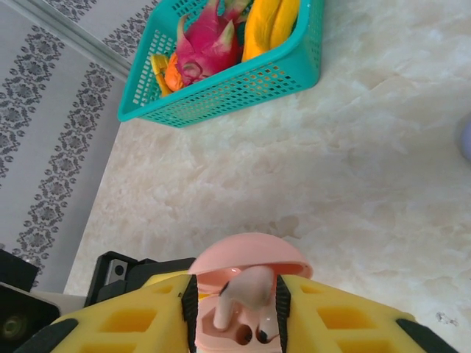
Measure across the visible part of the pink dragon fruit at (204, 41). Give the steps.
Real span ≈ 9.1 cm
Edges: (177, 39), (238, 45)
Span in the image = √((238 - 177)² + (45 - 39)²) = 61 px
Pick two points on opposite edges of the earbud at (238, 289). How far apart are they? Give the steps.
Real span ≈ 1.2 cm
Edges: (232, 279), (249, 309)
Span in the image = √((249 - 232)² + (309 - 279)²) = 34 px
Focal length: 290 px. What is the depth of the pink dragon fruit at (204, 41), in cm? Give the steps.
Distance from the camera = focal length · real span / span in the image = 290 · 9.1 / 61 = 43.3 cm
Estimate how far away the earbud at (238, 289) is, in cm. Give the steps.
Distance from the camera = focal length · real span / span in the image = 290 · 1.2 / 34 = 10.2 cm
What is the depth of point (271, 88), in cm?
37.9
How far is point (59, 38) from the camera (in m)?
0.68
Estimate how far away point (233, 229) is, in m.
0.38
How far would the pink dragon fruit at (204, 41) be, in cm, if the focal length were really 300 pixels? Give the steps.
Distance from the camera = focal length · real span / span in the image = 300 · 9.1 / 61 = 44.8 cm
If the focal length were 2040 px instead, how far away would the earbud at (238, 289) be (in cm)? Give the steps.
Distance from the camera = focal length · real span / span in the image = 2040 · 1.2 / 34 = 72.0 cm
